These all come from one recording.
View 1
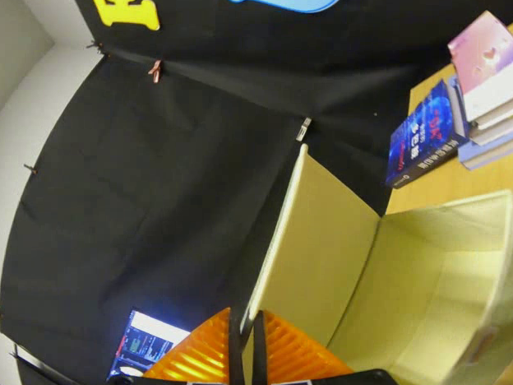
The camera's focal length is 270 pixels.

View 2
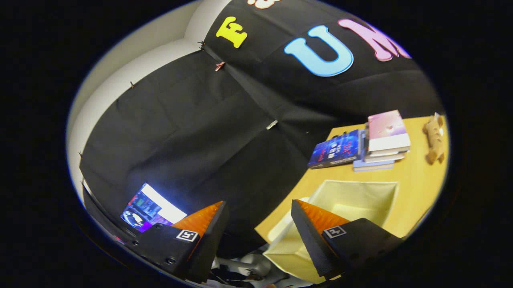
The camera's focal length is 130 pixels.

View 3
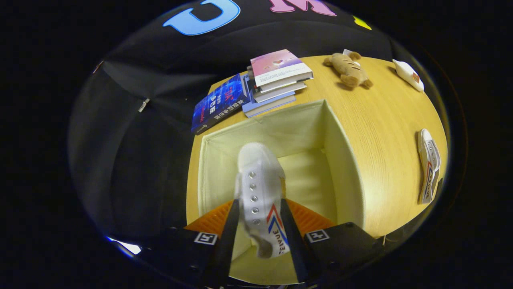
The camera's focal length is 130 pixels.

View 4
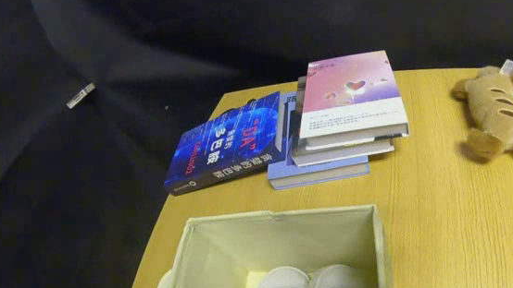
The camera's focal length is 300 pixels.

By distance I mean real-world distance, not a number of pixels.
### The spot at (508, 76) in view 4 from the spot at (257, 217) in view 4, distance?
20.2 inches.

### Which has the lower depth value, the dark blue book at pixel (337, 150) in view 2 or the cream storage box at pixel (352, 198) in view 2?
The cream storage box.

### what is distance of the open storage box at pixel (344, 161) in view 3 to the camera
5.4 inches.

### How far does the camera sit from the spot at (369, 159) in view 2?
13.3 inches.

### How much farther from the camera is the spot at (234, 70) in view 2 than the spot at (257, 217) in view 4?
24.3 inches.

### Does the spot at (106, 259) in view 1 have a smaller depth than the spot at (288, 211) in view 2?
No.

